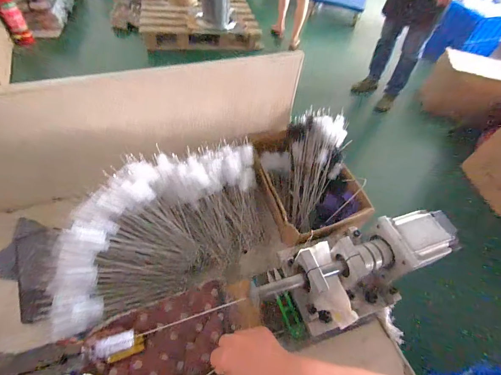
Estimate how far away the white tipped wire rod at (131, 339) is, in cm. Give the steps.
Endpoints: (87, 352), (246, 299)
Real size ≈ 22.0 cm
Apparent size = √((246 − 87)² + (352 − 299)²) = 168 px
Focal length ≈ 260 px
Distance = focal length × real size / apparent size = 260 × 22.0 / 168 = 34.0 cm
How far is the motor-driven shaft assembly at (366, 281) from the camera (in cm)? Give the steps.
Endpoints: (267, 299), (436, 211)
Real size ≈ 30.6 cm
Apparent size = √((436 − 267)² + (299 − 211)²) = 191 px
Distance = focal length × real size / apparent size = 260 × 30.6 / 191 = 41.7 cm
